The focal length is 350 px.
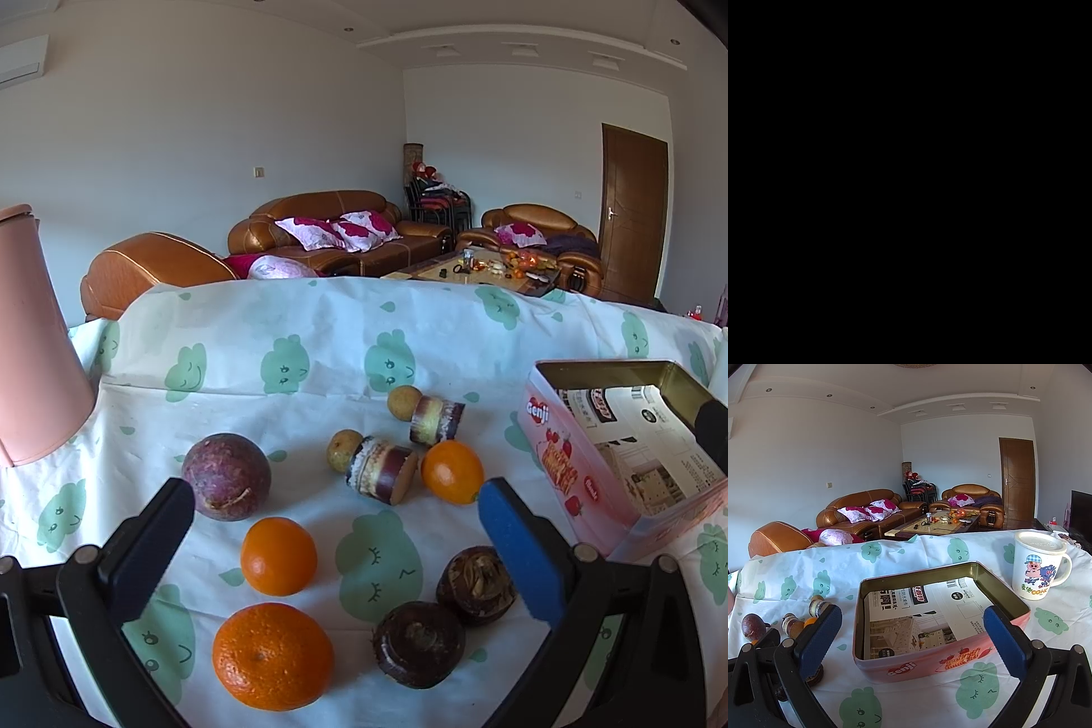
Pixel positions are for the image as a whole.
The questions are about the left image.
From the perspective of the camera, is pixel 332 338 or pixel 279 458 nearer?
pixel 279 458

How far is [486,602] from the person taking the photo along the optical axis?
0.111 meters

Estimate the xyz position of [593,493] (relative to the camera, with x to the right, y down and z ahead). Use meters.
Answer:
(0.126, 0.067, 0.145)

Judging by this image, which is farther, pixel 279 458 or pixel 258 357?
pixel 258 357

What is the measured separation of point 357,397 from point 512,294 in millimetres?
197

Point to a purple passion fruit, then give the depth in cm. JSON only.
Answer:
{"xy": [225, 476], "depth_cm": 15.1}

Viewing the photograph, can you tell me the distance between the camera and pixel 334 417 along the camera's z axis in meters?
0.251

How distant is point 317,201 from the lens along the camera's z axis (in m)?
2.747

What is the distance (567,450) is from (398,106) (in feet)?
15.964

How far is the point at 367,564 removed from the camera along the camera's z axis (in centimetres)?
15.0

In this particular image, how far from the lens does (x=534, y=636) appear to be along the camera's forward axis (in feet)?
0.350

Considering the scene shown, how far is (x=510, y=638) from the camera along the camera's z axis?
0.355 ft

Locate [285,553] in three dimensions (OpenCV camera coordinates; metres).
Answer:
(-0.032, 0.081, 0.128)

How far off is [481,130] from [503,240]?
169.3 centimetres

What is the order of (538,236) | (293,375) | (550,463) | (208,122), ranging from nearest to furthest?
(550,463) → (293,375) → (208,122) → (538,236)

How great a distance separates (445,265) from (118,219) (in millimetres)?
2095

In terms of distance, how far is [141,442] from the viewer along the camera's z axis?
21.5 cm

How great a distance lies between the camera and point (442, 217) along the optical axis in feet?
12.142
